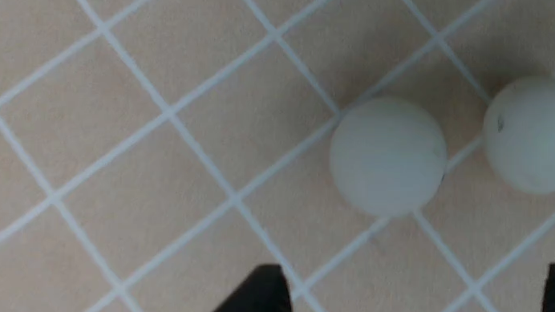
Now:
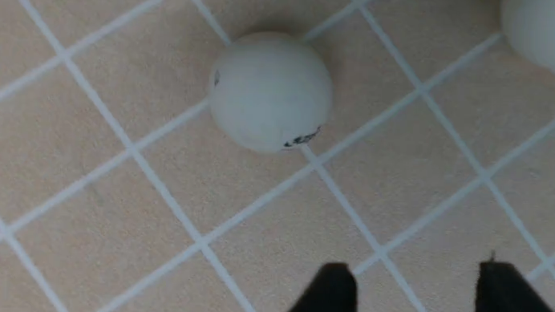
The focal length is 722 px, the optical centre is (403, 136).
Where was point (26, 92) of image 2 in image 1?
[303, 153]
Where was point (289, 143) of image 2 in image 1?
out of view
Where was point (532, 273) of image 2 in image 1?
out of view
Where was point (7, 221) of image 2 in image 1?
[303, 277]
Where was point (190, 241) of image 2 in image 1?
[464, 287]
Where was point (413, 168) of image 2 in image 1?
out of view
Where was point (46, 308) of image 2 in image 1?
out of view
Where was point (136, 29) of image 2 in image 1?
[395, 85]
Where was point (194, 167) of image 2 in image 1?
[461, 213]
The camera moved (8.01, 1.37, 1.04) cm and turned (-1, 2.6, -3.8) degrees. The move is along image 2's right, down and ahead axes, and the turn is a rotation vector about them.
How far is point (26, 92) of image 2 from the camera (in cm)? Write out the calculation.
In image 1: (303, 153)
Lens distortion: small
With the camera's turn undone = (303, 153) rotated by (1, -2.6, 3.8) degrees = (269, 133)
Disparity in x = 269 − 26 = 243 px
Pixels from centre = 269 − 403 = -134 px
Depth = (focal length × move right − pixels from centre × move ahead) ÷ disparity = (722 × 8.01 − (-134) × 1.04) ÷ 243 = (5783.22 − (-139.36)) ÷ 243 = 5922.58 ÷ 243 = 24.4 cm
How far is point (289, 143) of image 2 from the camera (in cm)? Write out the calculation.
In image 1: out of view, so can't triangulate
Depth ≈ 23.1 cm
